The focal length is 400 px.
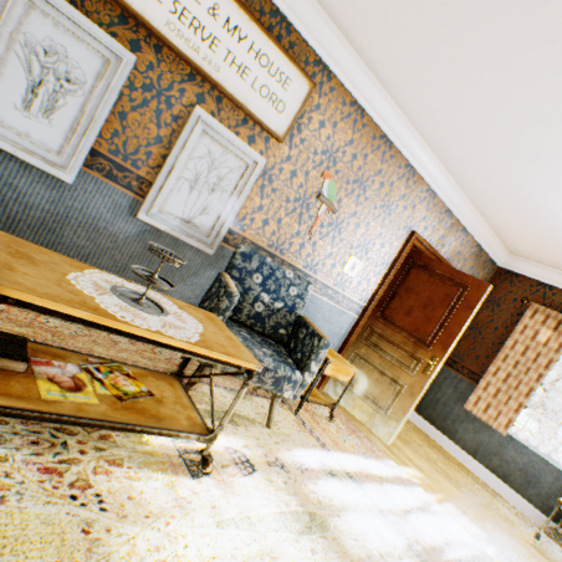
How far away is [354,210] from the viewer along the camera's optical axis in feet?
14.8

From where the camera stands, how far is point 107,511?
64.3 inches

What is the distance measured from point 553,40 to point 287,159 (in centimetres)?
218

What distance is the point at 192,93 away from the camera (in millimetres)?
3274

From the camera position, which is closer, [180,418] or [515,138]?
[180,418]

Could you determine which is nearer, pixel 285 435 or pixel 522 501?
pixel 285 435

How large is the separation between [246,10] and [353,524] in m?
3.77

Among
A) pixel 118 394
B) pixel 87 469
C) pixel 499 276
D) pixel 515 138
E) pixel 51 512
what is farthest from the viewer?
pixel 499 276

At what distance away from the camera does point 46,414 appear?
5.46ft

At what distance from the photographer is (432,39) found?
2.95m

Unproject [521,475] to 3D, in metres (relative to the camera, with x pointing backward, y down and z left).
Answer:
(-5.09, 2.68, -3.31)

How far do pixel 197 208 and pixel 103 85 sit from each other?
3.55ft

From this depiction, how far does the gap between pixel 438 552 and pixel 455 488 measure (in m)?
1.97

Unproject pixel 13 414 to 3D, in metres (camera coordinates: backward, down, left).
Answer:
(-1.60, 0.53, 1.05)

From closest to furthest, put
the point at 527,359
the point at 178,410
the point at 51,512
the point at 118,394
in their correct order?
1. the point at 51,512
2. the point at 118,394
3. the point at 178,410
4. the point at 527,359

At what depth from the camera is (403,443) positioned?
5.02 m

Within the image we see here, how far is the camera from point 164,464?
83.1 inches

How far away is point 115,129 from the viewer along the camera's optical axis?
10.2 ft

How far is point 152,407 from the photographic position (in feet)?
7.02

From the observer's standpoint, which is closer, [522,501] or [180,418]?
[180,418]

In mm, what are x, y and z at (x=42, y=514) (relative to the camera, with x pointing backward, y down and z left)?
(-1482, 875, 885)

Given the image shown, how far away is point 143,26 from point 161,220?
134 centimetres

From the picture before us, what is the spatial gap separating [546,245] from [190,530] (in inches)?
213
